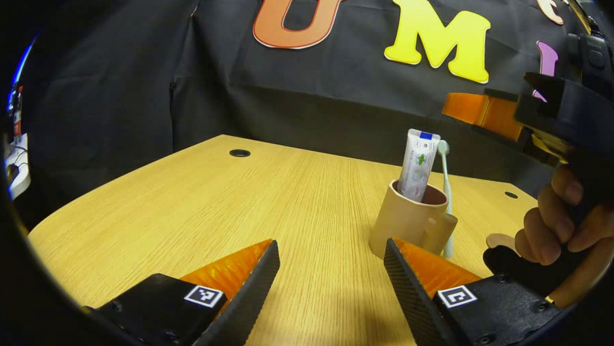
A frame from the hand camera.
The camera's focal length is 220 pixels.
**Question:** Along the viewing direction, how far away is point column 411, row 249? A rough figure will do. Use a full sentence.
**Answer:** From the viewpoint of this photo, point column 411, row 249 is 12 cm away.

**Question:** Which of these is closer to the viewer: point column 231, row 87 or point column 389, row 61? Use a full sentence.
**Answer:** Of point column 231, row 87 and point column 389, row 61, the lower depth value goes to point column 389, row 61.

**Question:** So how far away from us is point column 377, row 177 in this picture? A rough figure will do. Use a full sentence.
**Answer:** Point column 377, row 177 sits 48 cm from the camera.

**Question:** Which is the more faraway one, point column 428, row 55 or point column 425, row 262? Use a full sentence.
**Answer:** Of point column 428, row 55 and point column 425, row 262, the one farther from the camera is point column 428, row 55.

